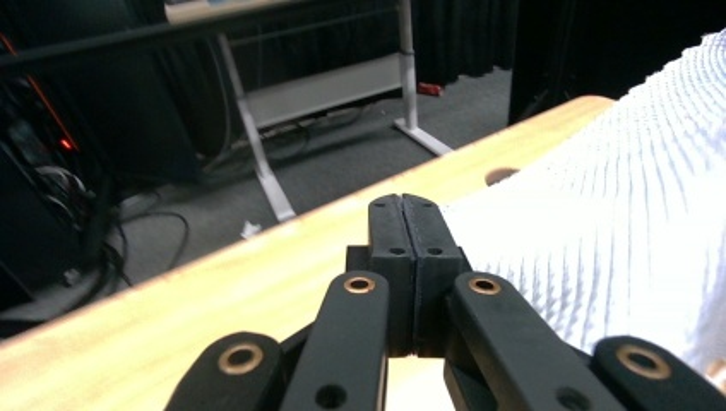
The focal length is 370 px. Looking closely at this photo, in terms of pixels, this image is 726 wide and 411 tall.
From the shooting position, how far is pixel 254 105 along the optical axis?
1.461 meters

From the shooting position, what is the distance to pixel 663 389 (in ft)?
0.153

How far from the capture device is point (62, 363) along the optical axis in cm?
28.7

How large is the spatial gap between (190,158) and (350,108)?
100.8 cm

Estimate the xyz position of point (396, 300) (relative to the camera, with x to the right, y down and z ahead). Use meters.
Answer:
(0.007, 0.020, 0.079)

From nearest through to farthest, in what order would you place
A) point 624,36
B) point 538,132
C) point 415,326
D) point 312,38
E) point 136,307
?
point 415,326
point 136,307
point 538,132
point 624,36
point 312,38

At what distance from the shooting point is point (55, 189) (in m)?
1.292

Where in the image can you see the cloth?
[600, 223]

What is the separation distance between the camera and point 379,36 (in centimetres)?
190.4

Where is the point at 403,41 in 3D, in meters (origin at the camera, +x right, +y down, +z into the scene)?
(0.169, -0.695, 1.569)

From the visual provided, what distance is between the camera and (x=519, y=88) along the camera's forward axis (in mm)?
1336

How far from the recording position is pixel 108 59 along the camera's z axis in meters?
0.732

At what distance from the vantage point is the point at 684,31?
3.287 feet

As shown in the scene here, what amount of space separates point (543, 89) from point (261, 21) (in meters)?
0.982

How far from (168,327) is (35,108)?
1.602 meters

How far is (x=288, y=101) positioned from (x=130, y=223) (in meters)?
0.809

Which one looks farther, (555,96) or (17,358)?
(555,96)
